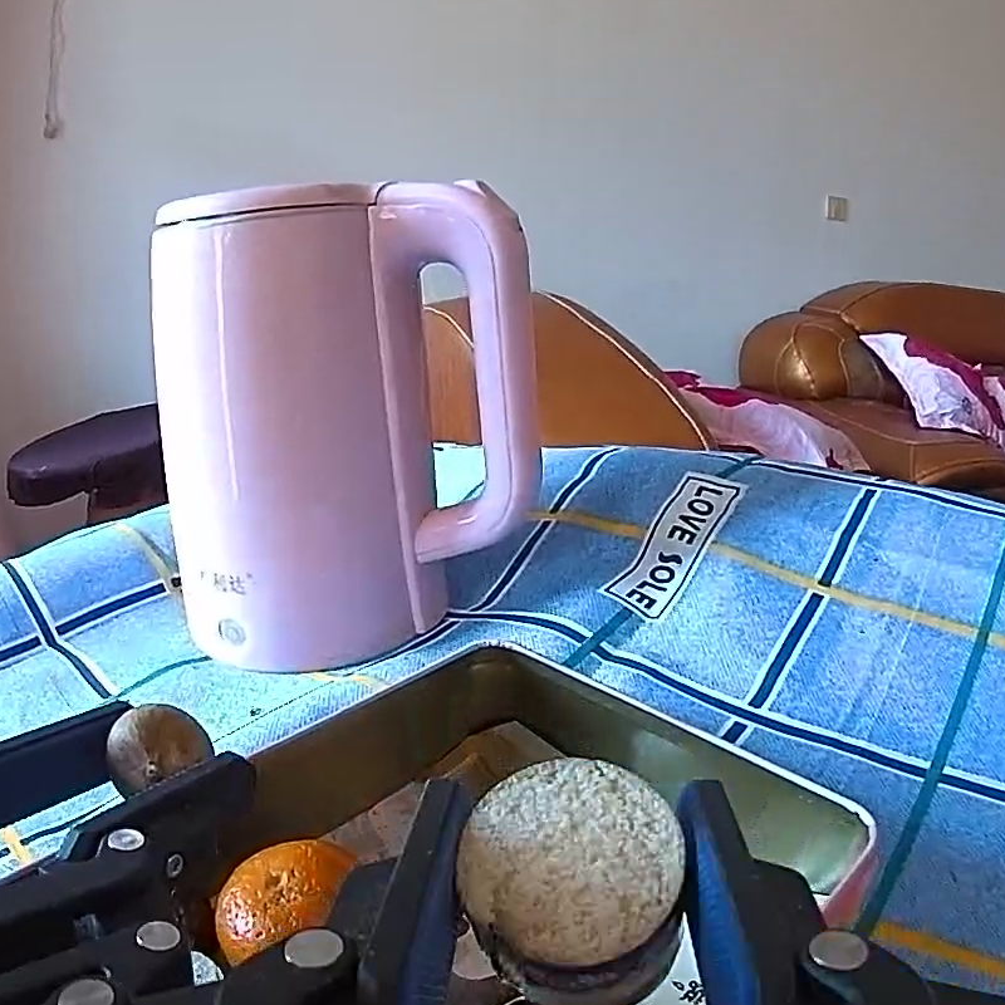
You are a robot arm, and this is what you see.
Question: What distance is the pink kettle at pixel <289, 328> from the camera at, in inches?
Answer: The camera is 11.3 inches from the pink kettle at pixel <289, 328>.

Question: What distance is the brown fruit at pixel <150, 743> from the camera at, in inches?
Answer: The camera is 6.0 inches from the brown fruit at pixel <150, 743>.

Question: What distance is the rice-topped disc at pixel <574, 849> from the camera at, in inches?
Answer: The camera is 4.0 inches from the rice-topped disc at pixel <574, 849>.

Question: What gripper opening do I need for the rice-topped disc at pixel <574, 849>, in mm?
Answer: Close to 31 millimeters.

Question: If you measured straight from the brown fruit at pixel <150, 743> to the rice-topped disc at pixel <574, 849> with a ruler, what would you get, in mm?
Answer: About 107 millimeters apart.

